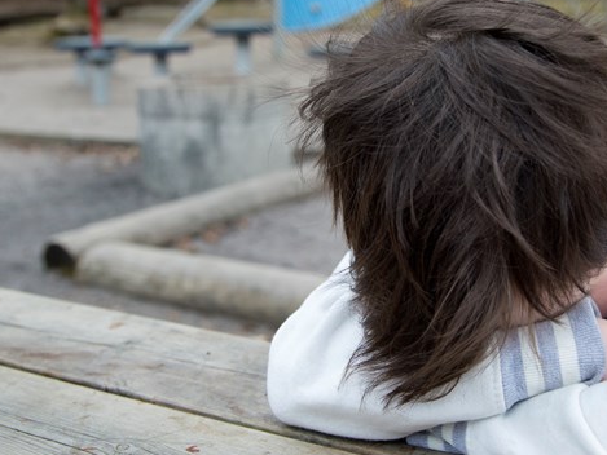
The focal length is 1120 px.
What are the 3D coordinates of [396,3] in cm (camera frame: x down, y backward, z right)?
(-24, -119, 10)

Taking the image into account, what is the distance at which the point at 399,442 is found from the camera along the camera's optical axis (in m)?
1.19

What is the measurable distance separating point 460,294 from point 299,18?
28.3 feet

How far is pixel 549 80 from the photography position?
3.16 feet

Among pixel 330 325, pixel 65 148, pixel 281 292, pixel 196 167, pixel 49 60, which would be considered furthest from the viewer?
pixel 49 60

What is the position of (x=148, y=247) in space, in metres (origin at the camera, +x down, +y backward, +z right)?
(0.07, -3.92, -0.53)

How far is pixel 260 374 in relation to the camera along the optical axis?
4.65 ft

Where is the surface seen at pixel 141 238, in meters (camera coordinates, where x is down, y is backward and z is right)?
(0.04, -4.17, -0.59)

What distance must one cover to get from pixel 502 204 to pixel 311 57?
424 mm

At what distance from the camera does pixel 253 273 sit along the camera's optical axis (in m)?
3.41

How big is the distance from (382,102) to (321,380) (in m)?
0.34

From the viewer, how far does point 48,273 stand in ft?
13.2

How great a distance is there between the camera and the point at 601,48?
1029 mm

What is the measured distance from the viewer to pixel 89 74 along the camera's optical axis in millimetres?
10568

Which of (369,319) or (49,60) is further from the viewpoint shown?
(49,60)

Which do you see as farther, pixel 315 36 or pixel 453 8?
pixel 315 36

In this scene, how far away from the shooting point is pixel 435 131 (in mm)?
943

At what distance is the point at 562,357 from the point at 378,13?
0.43 metres

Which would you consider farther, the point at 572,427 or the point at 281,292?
the point at 281,292

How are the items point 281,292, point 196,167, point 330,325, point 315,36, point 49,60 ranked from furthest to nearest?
1. point 49,60
2. point 196,167
3. point 281,292
4. point 315,36
5. point 330,325

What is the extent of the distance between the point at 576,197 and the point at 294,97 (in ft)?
1.38

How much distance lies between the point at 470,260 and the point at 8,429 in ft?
1.93

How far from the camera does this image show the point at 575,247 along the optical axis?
3.17 feet
